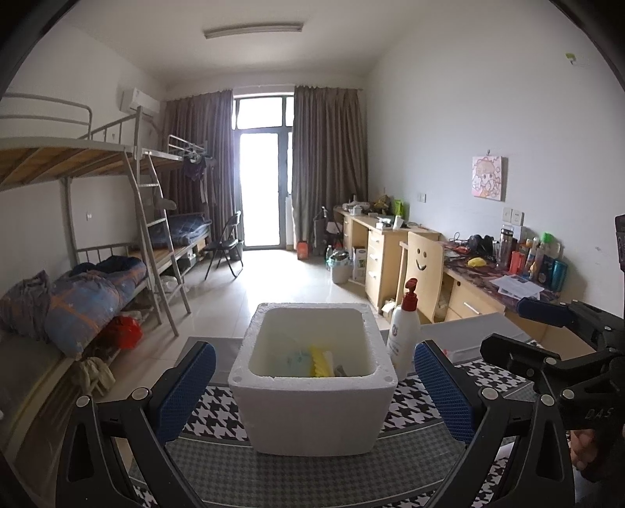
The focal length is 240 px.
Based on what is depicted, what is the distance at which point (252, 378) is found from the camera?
0.220m

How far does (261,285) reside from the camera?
2.632 m

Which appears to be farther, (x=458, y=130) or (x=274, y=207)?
(x=274, y=207)

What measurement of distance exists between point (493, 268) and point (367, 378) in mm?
1199

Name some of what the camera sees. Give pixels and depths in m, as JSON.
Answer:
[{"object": "yellow ridged sponge", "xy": [321, 362], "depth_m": 0.339}, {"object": "houndstooth mat", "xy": [219, 414], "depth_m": 0.328}, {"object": "white foam box", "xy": [313, 414], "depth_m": 0.224}]

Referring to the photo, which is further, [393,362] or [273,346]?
[393,362]

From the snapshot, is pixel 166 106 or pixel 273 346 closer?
pixel 273 346

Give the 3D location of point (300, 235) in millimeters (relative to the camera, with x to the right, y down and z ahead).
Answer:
(-214, -576, 3691)

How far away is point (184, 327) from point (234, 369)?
73.11 inches

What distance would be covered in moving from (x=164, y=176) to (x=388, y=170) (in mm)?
3399

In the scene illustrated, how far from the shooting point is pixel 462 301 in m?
0.936

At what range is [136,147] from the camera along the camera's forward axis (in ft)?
4.127

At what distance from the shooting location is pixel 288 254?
3.675 m

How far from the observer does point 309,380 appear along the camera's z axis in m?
0.221

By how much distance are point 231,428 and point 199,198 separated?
3704mm

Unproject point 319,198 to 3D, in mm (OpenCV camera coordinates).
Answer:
(76, -1146, 3613)

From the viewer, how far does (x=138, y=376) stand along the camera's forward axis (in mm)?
1156

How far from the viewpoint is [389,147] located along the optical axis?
2.665 meters
